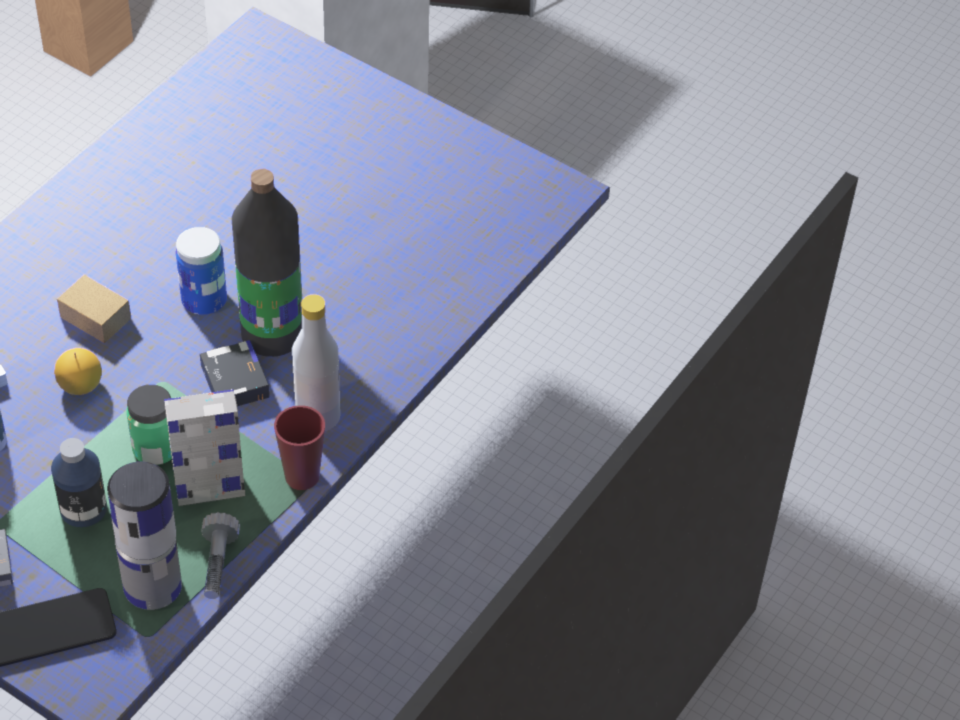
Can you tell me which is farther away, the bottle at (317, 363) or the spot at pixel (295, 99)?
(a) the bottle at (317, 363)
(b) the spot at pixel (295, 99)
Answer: b
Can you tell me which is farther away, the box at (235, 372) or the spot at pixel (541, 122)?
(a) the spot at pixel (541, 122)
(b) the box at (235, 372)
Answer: a
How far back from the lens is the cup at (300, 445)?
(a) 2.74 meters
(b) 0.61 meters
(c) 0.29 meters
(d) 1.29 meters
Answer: a
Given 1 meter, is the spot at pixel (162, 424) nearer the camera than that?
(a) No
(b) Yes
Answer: a
